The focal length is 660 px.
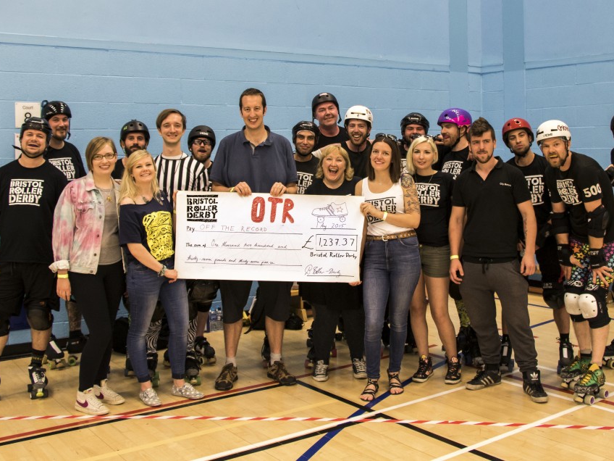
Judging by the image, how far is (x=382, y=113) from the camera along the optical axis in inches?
280

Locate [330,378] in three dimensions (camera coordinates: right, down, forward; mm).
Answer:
(166, 1039, 4635)

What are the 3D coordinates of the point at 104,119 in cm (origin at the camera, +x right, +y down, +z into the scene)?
(-174, -95, 566)

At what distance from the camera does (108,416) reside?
12.9 feet

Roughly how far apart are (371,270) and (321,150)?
2.86 feet

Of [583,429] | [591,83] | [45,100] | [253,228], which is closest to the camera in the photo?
[583,429]

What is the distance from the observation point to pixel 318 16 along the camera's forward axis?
6741 millimetres

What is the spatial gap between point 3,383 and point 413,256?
118 inches

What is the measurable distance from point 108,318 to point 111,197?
2.40 feet

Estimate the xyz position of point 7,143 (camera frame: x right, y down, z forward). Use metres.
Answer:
(-2.38, -0.69, 5.25)

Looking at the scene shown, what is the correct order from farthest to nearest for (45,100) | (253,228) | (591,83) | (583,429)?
1. (591,83)
2. (45,100)
3. (253,228)
4. (583,429)

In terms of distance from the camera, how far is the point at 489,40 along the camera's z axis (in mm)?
7815

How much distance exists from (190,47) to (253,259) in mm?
2624

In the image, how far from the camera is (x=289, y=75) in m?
6.51

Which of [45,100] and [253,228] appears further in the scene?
[45,100]

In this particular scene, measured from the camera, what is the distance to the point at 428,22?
24.7 feet

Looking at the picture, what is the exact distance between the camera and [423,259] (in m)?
4.41

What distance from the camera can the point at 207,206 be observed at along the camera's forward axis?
426 cm

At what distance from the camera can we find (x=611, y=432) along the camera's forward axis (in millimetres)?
3529

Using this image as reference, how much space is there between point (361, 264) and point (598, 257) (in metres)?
1.46

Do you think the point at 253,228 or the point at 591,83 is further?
the point at 591,83

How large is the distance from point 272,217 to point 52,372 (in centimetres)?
213

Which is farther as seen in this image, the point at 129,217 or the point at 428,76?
the point at 428,76
